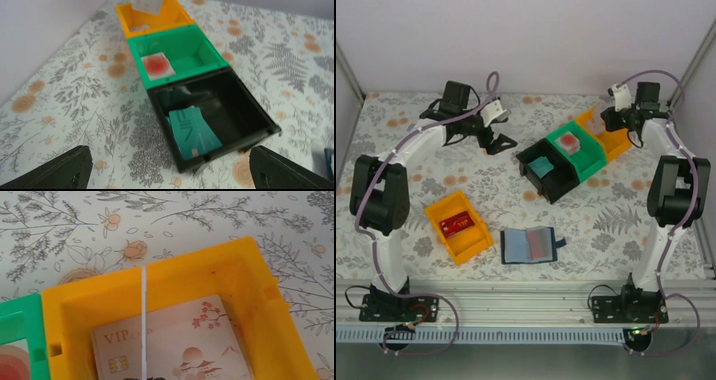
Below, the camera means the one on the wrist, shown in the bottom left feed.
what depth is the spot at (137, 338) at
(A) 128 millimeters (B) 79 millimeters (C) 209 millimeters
(C) 209 millimeters
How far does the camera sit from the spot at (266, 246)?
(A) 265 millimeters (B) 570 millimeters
(A) 265 millimeters
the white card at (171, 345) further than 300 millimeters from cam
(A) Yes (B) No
(B) No
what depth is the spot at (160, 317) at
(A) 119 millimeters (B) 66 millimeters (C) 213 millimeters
(C) 213 millimeters
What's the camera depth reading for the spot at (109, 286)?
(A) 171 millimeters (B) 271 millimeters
(A) 171 millimeters
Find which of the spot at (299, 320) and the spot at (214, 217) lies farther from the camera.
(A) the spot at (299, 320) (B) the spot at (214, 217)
(B) the spot at (214, 217)
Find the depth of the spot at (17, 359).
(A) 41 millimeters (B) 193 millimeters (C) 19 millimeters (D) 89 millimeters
(B) 193 millimeters
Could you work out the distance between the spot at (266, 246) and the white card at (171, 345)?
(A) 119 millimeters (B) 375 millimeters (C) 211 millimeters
(A) 119 millimeters
